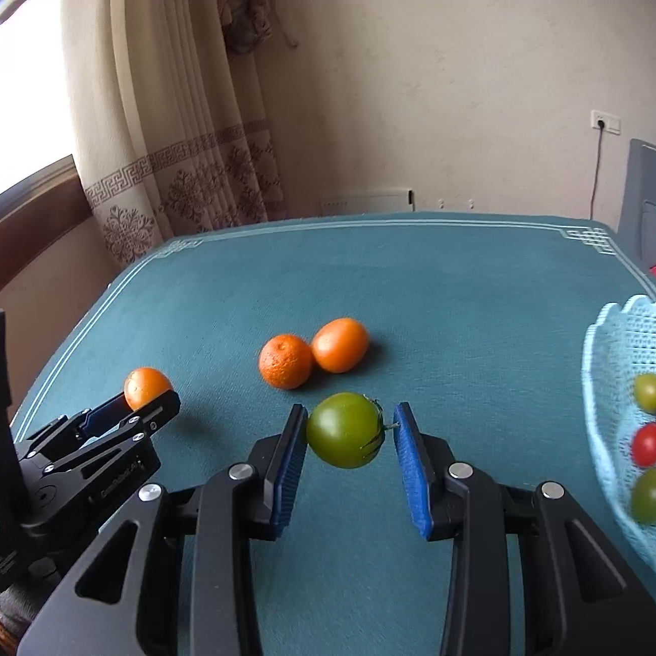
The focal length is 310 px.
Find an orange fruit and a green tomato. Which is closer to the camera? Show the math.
Orange fruit: pixel (341, 342), depth: about 20.9 cm
Green tomato: pixel (343, 429), depth: about 10.6 cm
Compare the depths: 10.6 < 20.9
Closer: green tomato
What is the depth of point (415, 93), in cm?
95.7
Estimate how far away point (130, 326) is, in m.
0.30
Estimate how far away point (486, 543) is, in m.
0.05
